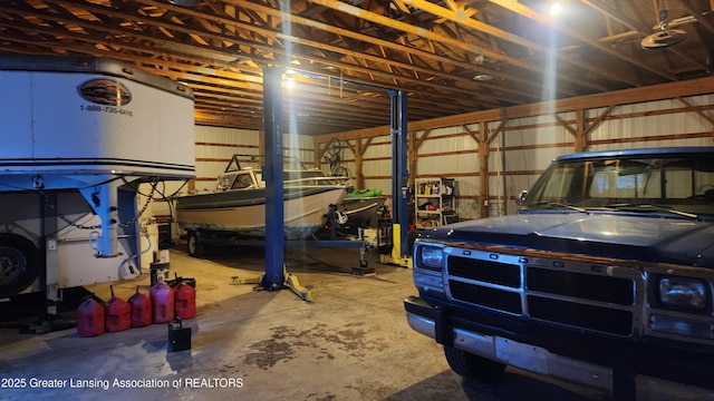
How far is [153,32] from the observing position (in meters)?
6.43

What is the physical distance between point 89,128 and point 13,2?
9.33 ft

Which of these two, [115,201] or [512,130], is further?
[512,130]

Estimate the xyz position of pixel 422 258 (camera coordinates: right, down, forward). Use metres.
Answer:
(0.45, 0.41, 3.01)

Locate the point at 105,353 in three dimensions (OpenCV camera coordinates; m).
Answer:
(-2.37, 1.44, 4.09)

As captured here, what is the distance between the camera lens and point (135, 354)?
4059mm

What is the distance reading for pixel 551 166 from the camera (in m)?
3.97

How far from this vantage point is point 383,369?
3686 mm

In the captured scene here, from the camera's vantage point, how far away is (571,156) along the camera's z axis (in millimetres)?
3871

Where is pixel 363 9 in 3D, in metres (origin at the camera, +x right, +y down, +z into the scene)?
(0.08, -2.48, 5.63)

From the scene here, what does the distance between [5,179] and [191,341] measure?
2.37 metres

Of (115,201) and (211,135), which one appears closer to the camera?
(115,201)

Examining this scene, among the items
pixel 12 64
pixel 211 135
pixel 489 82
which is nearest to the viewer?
pixel 12 64

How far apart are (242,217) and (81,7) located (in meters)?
5.04

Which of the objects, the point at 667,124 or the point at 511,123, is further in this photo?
the point at 511,123

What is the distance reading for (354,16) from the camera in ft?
18.9

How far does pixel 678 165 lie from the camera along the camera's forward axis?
10.7ft

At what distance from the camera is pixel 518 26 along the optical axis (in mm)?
6617

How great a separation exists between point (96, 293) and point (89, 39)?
12.4ft

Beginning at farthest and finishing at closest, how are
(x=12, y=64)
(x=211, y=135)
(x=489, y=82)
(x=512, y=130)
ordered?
(x=211, y=135) > (x=512, y=130) > (x=489, y=82) > (x=12, y=64)

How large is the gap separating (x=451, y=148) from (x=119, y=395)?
1215 cm

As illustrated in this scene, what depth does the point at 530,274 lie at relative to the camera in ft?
7.69

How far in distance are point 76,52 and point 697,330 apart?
875cm
